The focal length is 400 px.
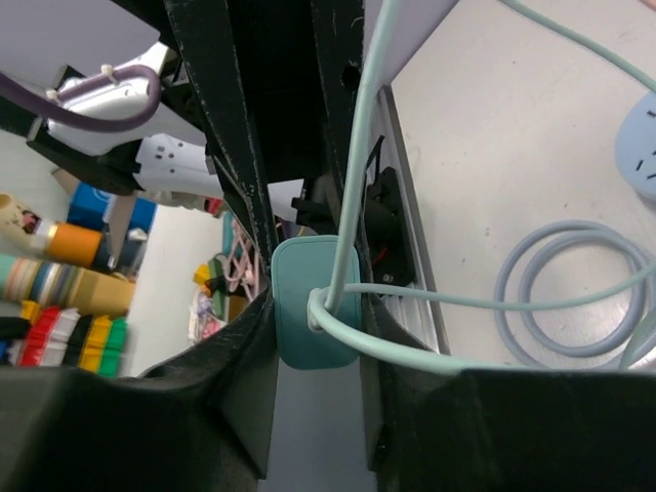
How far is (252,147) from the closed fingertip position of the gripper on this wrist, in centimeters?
6.1

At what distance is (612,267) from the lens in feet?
1.019

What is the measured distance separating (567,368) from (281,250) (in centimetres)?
29.2

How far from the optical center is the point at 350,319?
0.406ft

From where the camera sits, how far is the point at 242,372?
2.77 inches

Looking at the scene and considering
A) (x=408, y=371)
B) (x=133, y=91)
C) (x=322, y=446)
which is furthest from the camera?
(x=322, y=446)

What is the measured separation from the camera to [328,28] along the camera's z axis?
0.482 ft

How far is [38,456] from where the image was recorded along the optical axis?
3.0 cm

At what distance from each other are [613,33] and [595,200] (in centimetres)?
16.7

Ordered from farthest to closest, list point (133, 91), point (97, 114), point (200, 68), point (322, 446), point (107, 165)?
point (322, 446), point (107, 165), point (97, 114), point (133, 91), point (200, 68)

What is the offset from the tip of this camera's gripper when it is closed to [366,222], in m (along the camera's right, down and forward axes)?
(0.045, -0.046, 0.382)

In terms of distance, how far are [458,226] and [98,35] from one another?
594 mm

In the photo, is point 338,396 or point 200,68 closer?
point 200,68

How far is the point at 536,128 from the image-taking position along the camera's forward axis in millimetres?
412

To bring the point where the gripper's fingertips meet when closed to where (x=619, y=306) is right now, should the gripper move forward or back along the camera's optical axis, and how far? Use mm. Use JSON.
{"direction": "forward", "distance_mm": 149}

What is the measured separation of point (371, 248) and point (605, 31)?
0.341m

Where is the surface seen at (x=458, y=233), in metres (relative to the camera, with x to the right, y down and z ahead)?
(0.140, -0.012, 0.463)

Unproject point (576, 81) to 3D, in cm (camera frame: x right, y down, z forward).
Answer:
(23.4, -15.8, 38.8)

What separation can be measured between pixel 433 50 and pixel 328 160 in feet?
1.831

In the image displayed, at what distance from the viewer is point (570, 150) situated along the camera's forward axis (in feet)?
1.220

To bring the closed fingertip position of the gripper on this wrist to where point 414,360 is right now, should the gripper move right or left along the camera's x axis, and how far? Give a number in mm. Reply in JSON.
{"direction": "right", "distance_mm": 20}

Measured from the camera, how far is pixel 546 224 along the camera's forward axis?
366mm

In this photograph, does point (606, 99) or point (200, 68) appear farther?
point (606, 99)

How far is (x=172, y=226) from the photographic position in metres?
2.817

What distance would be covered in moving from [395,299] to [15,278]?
9.485 ft

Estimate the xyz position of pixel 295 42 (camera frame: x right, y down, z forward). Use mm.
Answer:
(-17, -82, 163)

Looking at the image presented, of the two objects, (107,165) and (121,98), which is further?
(107,165)
